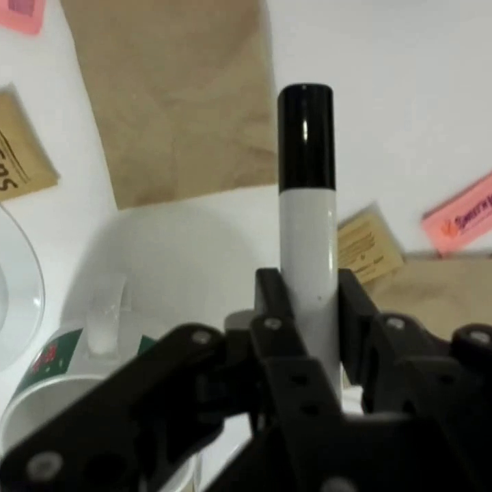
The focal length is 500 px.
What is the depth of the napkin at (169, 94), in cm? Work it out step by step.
Real size ≈ 10.4 cm
Endpoints: (91, 104), (272, 82)
Size in pixels = √((272 - 91)² + (104 - 82)²) = 182 px
Depth = focal length · real size / size in pixels = 500 · 10.4 / 182 = 28.6 cm
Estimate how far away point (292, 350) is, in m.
0.115
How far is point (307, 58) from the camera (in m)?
0.279
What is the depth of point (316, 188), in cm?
15.3
